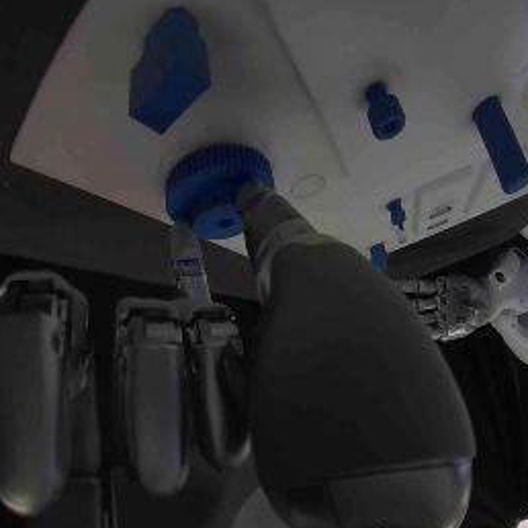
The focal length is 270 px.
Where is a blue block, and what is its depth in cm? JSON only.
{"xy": [170, 76], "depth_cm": 5.9}
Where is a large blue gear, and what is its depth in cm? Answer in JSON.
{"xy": [201, 189], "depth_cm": 12.9}
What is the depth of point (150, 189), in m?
0.14
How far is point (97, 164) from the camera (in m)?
0.11
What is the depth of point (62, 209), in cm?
13.9
